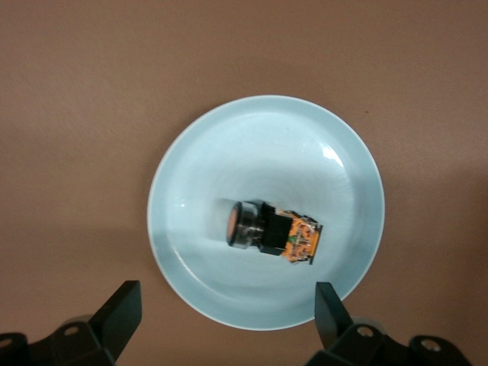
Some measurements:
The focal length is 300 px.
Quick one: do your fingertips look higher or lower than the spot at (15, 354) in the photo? In the photo, the fingertips appear higher than the spot at (15, 354).
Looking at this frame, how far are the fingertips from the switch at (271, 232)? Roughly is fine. The switch at (271, 232) is 7 centimeters away.
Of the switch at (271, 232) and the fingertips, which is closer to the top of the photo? The switch at (271, 232) is nearer the top of the photo than the fingertips.
